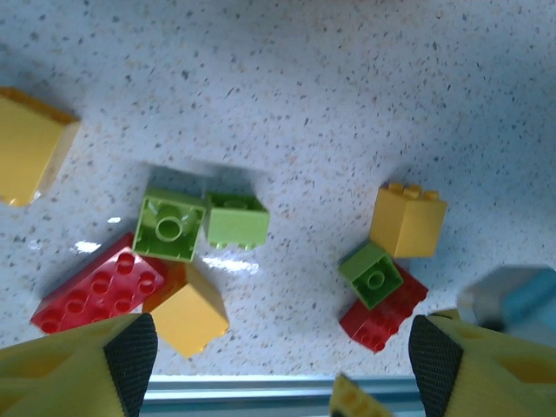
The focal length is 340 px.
Input: If I crop a thin strip at a time from the left side, which of the yellow brick at (408, 216) or the small green lego at (238, 221) stays in the picture longer?
A) the small green lego
B) the yellow brick
Output: B
Input: If the yellow brick at (408, 216) started tipping sideways toward the small green lego at (238, 221), which side of the yellow brick at (408, 216), left or right as the camera sees it, would need a brace?
A) right
B) left
Output: B
